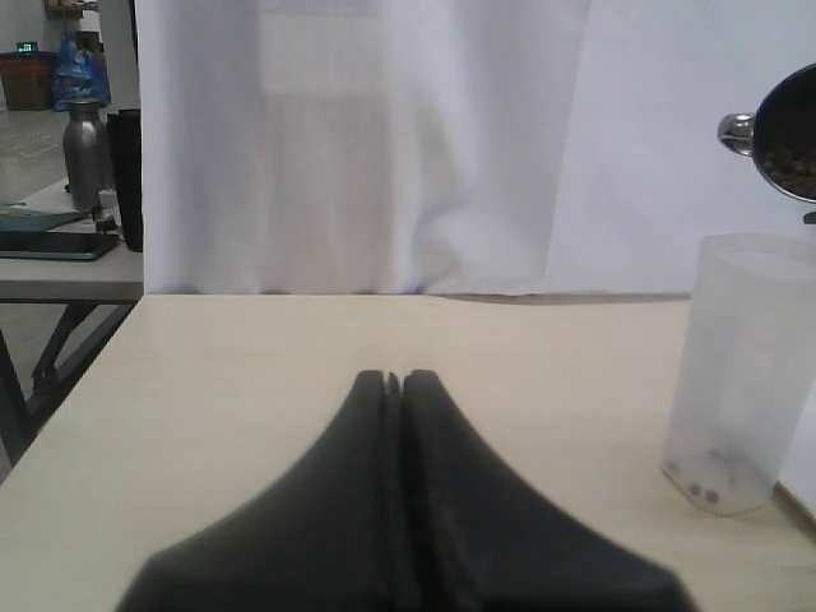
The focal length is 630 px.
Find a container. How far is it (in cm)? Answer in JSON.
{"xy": [749, 353], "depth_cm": 34.6}
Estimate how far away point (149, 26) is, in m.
0.546
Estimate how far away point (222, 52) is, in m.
0.561
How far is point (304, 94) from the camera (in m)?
0.580
